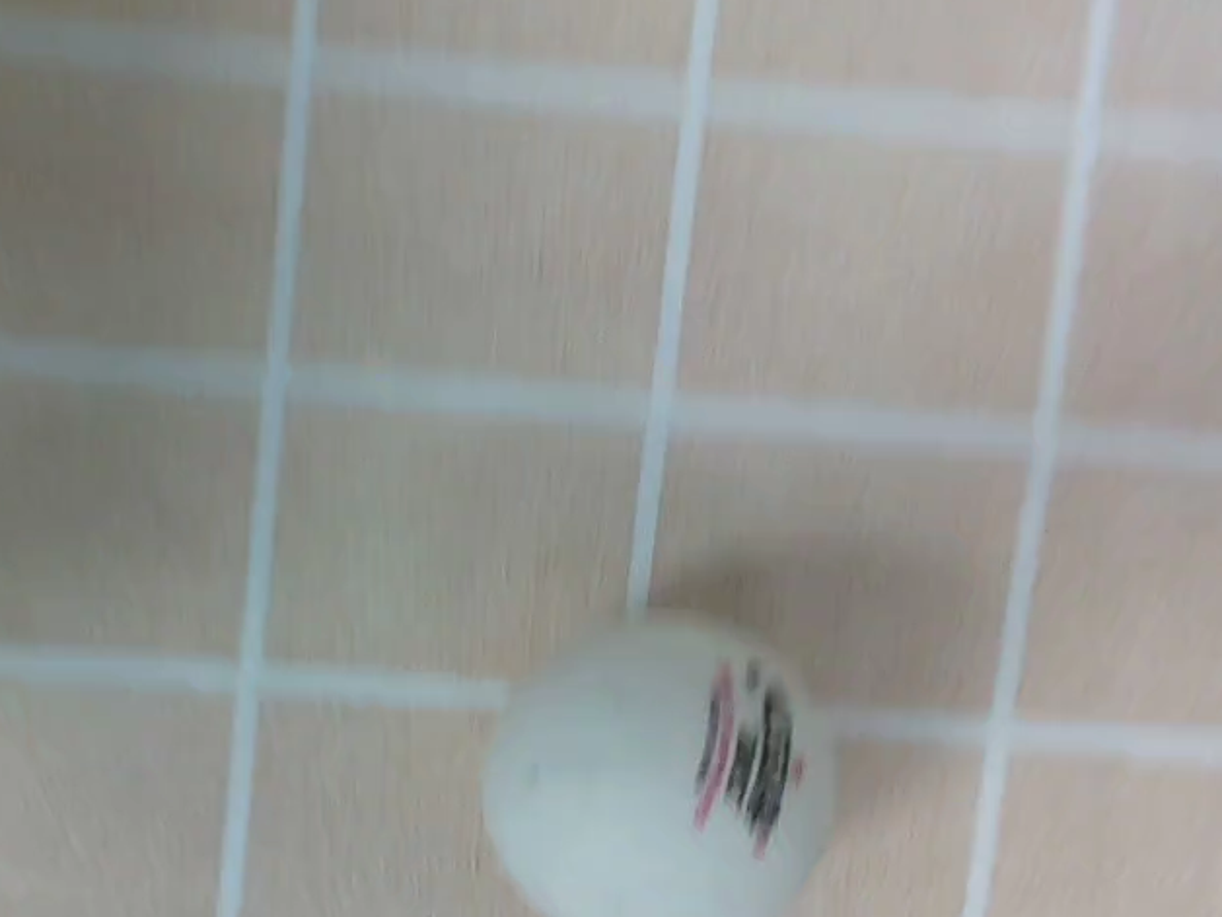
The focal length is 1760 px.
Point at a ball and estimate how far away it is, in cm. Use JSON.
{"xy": [662, 770], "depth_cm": 18.3}
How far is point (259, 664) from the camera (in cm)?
21.8
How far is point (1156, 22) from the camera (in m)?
0.21
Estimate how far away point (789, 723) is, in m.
0.19
